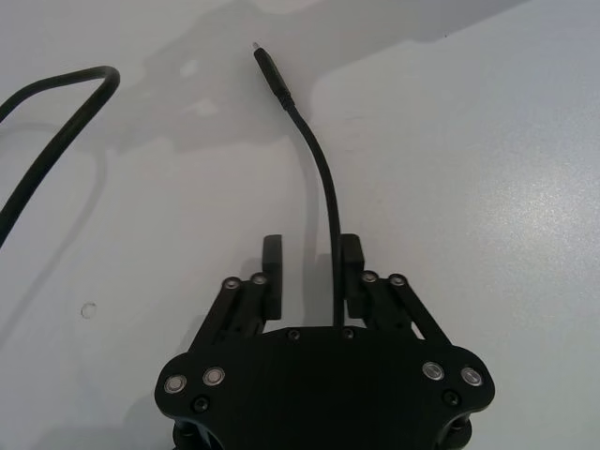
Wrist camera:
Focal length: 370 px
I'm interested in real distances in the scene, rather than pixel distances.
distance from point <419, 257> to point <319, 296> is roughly 57 mm
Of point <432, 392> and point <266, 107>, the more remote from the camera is point <266, 107>.
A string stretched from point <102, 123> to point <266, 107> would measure 100 mm.
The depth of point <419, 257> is 194 mm.
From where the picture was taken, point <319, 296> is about 191 mm away.
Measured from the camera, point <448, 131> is 213 mm away.
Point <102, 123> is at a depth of 221 mm.
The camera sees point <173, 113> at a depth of 221 mm.
